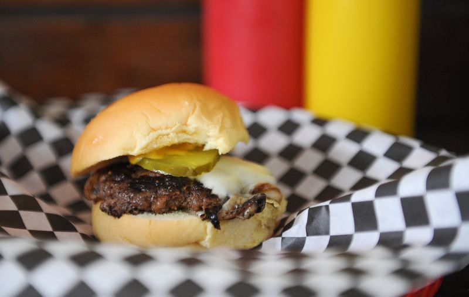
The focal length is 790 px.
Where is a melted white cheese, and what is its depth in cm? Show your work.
Location: (234, 176)
Edge pixels: (195, 178), (270, 173)
Apparent size = √((270 − 195)² + (178 − 173)²) = 75 px
Real size ≈ 3.6 cm
Distance = focal length × real size ÷ apparent size = 790 × 3.6 ÷ 75 = 37.9 cm
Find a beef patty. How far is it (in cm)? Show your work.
Location: (163, 195)
Edge pixels: (86, 184), (264, 207)
Apparent size = √((264 − 86)² + (207 − 184)²) = 179 px
Real size ≈ 8.2 cm
Distance = focal length × real size ÷ apparent size = 790 × 8.2 ÷ 179 = 36.2 cm
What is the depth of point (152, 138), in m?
0.359
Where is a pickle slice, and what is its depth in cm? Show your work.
Location: (180, 162)
Edge pixels: (132, 163), (219, 157)
Apparent size = √((219 − 132)² + (163 − 157)²) = 87 px
Real size ≈ 4.0 cm
Distance = focal length × real size ÷ apparent size = 790 × 4.0 ÷ 87 = 36.3 cm
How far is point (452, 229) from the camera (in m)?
0.303
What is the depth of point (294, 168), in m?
0.444
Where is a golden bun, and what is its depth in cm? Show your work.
Location: (186, 228)
Edge pixels: (93, 230), (274, 228)
Apparent size = √((274 − 93)² + (230 − 228)²) = 181 px
Real size ≈ 8.3 cm
Distance = focal length × real size ÷ apparent size = 790 × 8.3 ÷ 181 = 36.2 cm
